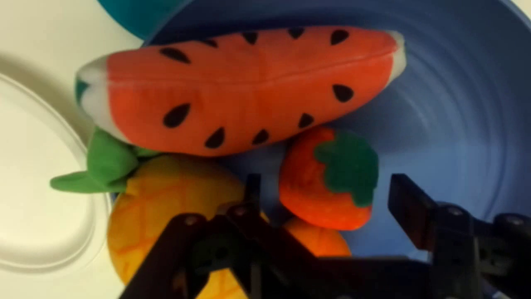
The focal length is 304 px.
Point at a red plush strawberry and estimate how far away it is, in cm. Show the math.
Position in the image: (307, 187)
Edge pixels: (280, 168), (375, 188)
Size in pixels = √((375 − 280)² + (188 − 168)²) = 97 px
Physical size ≈ 5.3 cm
Depth = focal length × physical size ÷ size in pixels = 304 × 5.3 ÷ 97 = 16.6 cm
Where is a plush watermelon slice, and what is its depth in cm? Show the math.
Position in the image: (257, 91)
Edge pixels: (89, 115), (405, 67)
Size in pixels = √((405 − 89)² + (115 − 67)²) = 320 px
Physical size ≈ 13.9 cm
Depth = focal length × physical size ÷ size in pixels = 304 × 13.9 ÷ 320 = 13.2 cm
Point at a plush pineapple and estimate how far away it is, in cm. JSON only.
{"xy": [166, 207], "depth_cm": 14.3}
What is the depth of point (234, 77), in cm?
12.3
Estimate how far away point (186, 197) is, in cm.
14.6
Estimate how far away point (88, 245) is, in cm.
25.5
